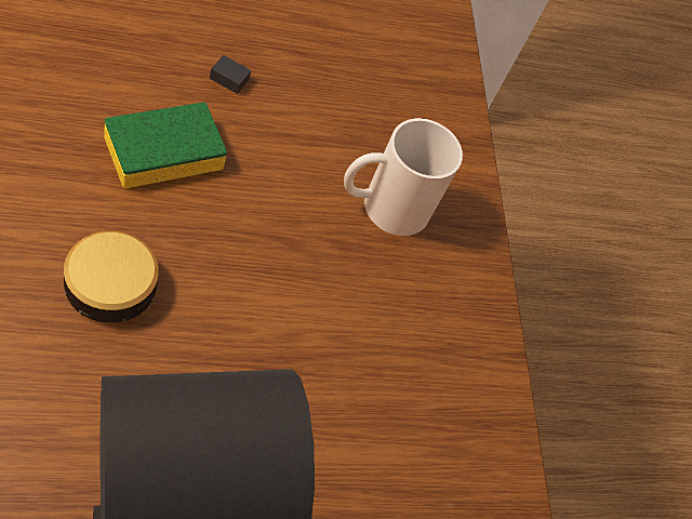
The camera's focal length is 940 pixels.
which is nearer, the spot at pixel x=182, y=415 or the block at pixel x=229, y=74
the spot at pixel x=182, y=415
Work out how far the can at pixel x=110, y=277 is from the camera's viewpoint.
around 874mm
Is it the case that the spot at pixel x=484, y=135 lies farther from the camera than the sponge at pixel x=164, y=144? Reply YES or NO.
YES
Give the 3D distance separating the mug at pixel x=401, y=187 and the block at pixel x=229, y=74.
around 254mm
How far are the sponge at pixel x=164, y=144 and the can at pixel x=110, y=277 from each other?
around 169mm
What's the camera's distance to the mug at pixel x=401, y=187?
around 954mm
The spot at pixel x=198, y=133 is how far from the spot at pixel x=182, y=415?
around 611mm
